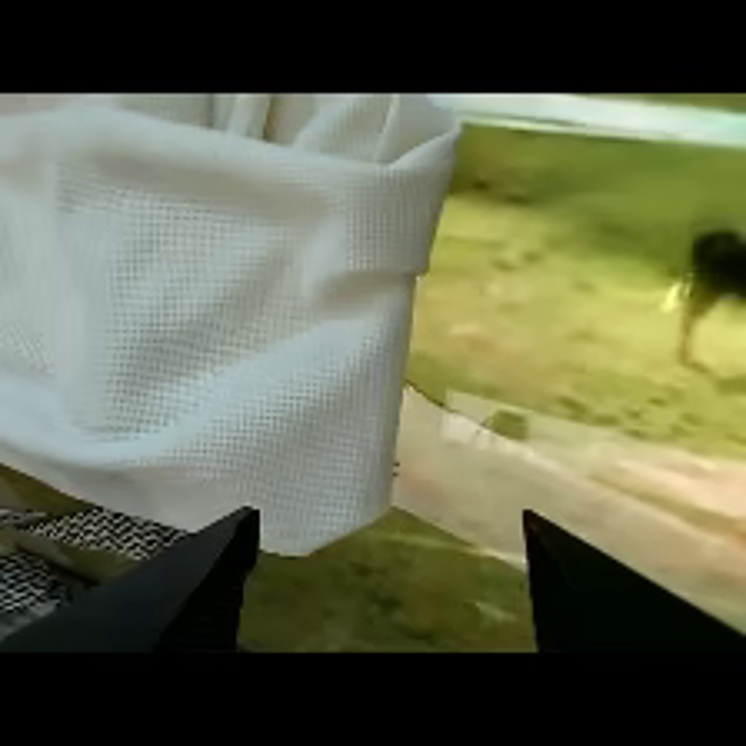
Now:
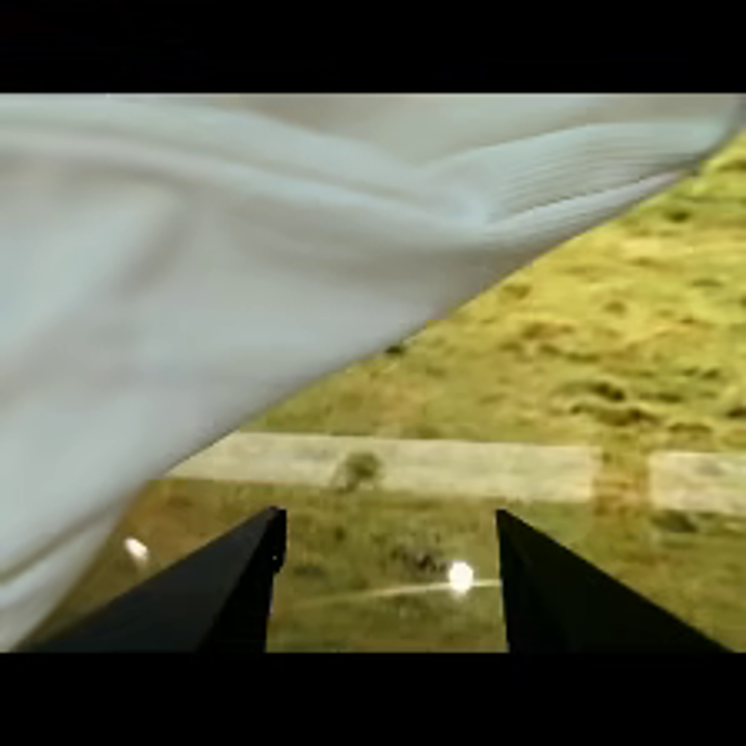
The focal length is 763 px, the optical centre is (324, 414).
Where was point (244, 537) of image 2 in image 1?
on the gripper
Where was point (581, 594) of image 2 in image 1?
on the gripper
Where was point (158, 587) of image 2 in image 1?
on the gripper
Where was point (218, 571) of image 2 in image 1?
on the gripper
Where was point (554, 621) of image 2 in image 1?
on the gripper
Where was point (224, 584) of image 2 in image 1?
on the gripper
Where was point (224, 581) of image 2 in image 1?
on the gripper
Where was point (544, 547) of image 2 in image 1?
on the gripper
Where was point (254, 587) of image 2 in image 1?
on the gripper
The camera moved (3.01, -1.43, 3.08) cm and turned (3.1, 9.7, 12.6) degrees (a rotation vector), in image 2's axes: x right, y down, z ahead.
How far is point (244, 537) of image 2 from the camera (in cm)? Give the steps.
In image 1: it moves with the camera, so can't triangulate
Depth by eye ~ 14.6 cm
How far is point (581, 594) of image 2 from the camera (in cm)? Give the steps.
In image 1: it moves with the camera, so can't triangulate
Depth by eye ~ 12.1 cm
